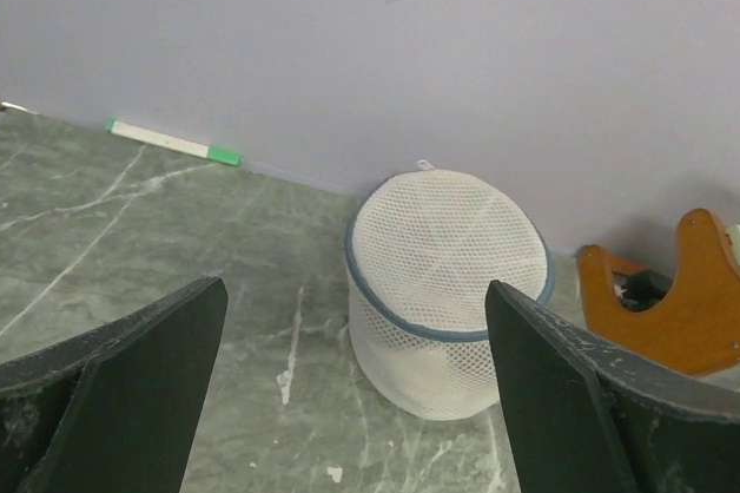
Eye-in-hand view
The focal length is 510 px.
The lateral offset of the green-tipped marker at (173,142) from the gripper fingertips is 0.190 m to the left.
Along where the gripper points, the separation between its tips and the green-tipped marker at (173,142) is 0.292 m.
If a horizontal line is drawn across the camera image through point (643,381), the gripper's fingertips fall above it.
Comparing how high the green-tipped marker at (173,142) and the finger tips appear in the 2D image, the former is higher.
